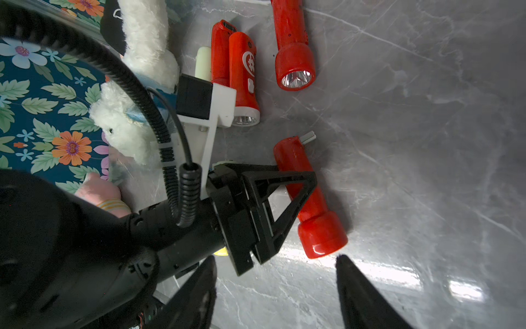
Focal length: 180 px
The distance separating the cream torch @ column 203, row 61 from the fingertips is 307mm.
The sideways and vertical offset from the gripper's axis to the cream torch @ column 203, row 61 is 114mm to the left and 89mm up.
